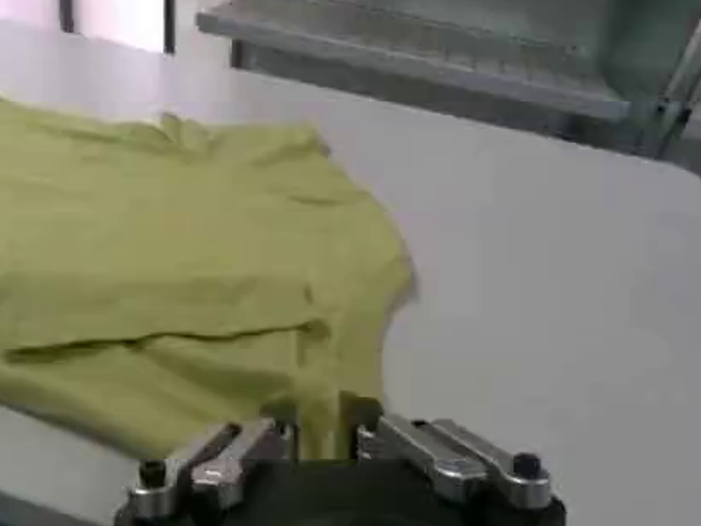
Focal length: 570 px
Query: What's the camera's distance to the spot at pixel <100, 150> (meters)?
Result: 0.457 m
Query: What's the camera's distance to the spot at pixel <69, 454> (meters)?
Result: 0.228 m
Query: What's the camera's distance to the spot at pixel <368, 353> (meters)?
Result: 0.314 m
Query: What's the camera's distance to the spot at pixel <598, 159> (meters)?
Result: 0.665 m
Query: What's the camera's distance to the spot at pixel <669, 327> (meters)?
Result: 0.396 m
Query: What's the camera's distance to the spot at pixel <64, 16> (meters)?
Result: 1.859 m
